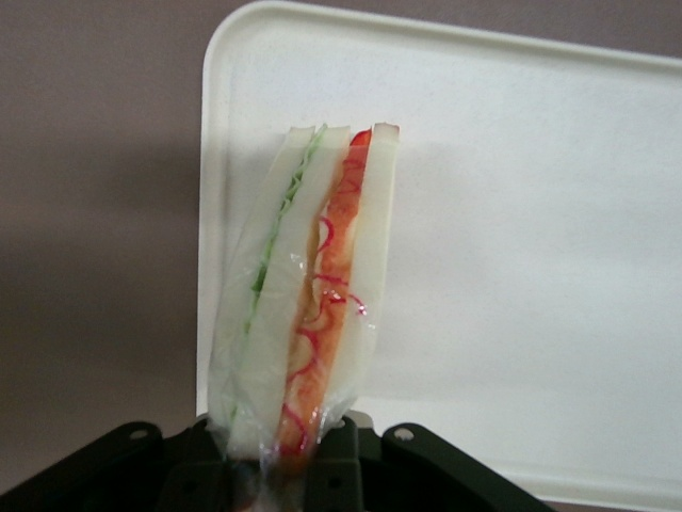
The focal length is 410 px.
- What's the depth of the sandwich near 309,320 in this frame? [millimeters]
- 116 mm.
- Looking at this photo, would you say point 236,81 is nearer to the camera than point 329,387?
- No.
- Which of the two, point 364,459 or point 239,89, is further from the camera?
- Point 239,89.
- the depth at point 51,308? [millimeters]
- 249 mm.
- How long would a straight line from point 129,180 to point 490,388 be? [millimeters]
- 246 mm.
